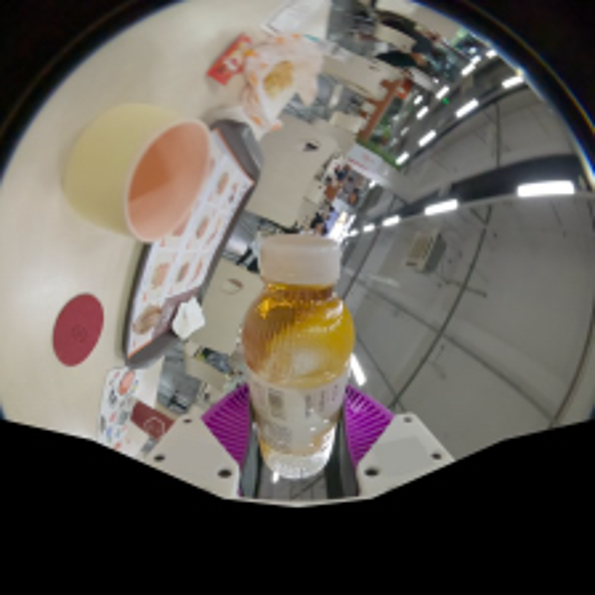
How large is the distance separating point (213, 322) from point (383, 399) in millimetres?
4471

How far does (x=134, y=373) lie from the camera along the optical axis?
34.2 cm

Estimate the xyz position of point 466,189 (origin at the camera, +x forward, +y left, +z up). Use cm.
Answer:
(322.6, -327.6, 207.9)

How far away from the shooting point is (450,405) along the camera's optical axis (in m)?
2.834

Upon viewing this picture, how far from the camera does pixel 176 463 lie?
60mm

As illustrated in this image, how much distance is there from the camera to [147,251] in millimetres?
242

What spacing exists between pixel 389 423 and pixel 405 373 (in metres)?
4.694

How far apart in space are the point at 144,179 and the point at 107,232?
0.087 metres

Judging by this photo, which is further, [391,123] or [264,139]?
[391,123]

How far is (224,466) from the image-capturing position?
6.5 cm

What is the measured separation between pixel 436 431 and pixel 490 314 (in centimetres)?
207.7

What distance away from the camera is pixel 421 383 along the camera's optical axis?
11.832 ft

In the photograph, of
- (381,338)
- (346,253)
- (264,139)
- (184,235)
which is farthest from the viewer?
(346,253)

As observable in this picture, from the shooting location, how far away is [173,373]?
11.696ft

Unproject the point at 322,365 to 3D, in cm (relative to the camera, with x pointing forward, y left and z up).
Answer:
(9.1, -1.0, -2.8)

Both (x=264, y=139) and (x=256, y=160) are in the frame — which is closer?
(x=256, y=160)

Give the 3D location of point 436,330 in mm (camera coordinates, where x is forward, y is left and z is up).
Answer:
(3756, -2603, -635)

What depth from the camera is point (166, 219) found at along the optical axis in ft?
0.480

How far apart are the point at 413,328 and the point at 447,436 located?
2437mm

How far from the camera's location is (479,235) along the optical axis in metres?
3.325

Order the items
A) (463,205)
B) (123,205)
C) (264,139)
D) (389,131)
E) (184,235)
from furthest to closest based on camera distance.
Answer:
(389,131) → (463,205) → (264,139) → (184,235) → (123,205)
